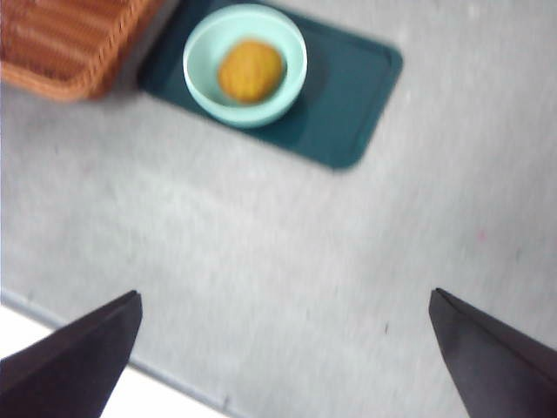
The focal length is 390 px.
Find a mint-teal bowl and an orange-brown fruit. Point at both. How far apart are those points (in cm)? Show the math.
Mint-teal bowl: at (202, 52), depth ≈ 39.7 cm
Orange-brown fruit: at (251, 71), depth ≈ 38.7 cm
Offset in the image plane ≈ 5.5 cm
Depth offset = 39.7 − 38.7 = 1.0 cm
Straight-line distance = √(offset in the image plane² + depth offset²) = √(5.5² + 1.0²) = 5.6 cm
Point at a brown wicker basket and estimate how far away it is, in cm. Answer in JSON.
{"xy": [61, 44], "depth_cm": 44.6}
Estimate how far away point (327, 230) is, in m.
0.396
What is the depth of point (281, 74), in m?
0.407
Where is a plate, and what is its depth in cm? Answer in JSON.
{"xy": [348, 97], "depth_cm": 42.9}
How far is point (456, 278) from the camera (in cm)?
38.0
